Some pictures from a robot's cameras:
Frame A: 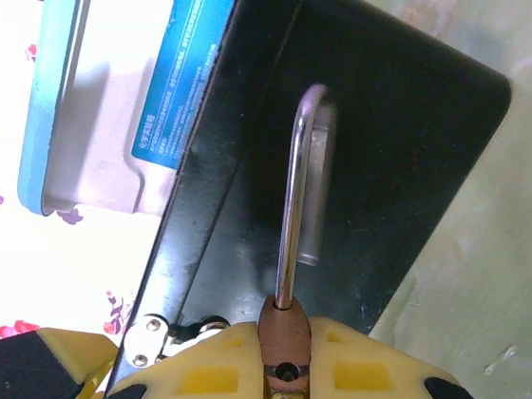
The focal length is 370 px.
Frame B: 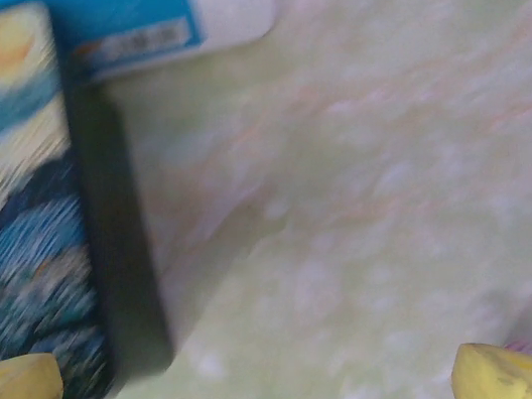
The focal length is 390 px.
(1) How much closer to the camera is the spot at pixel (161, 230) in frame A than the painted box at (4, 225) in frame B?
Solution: 31 millimetres.
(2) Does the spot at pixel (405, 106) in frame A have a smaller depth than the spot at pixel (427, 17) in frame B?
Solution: Yes.
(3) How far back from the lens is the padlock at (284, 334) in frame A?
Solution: 86 millimetres.
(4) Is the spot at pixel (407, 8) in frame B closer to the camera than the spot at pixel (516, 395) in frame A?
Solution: No.
